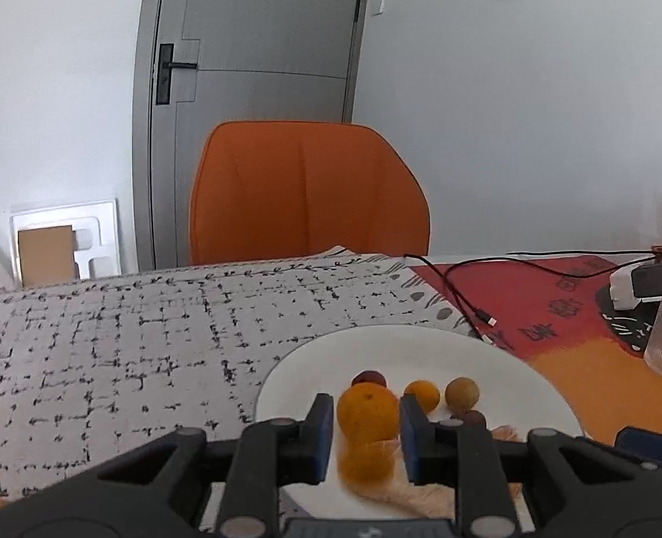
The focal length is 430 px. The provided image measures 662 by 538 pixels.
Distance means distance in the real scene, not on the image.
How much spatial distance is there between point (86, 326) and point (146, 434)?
16.0 cm

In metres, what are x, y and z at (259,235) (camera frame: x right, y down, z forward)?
(-0.123, -0.058, 0.729)

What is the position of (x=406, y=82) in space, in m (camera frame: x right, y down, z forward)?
(0.244, -0.641, 1.347)

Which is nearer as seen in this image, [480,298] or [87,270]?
[480,298]

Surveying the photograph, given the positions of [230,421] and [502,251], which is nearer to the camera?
[230,421]

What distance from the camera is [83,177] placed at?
140.0 cm

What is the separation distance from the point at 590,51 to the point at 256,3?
1217 millimetres

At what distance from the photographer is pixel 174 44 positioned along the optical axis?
1.346 metres

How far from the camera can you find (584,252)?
0.728 m

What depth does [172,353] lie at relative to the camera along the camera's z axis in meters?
0.328

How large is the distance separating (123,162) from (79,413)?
1.436m

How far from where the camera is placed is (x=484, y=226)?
1.088 meters

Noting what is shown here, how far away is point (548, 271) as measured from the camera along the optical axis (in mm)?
605

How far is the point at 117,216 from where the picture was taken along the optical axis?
4.905 ft

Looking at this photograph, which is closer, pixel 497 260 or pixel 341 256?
pixel 341 256

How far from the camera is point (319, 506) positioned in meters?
0.179

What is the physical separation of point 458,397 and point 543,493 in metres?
0.217
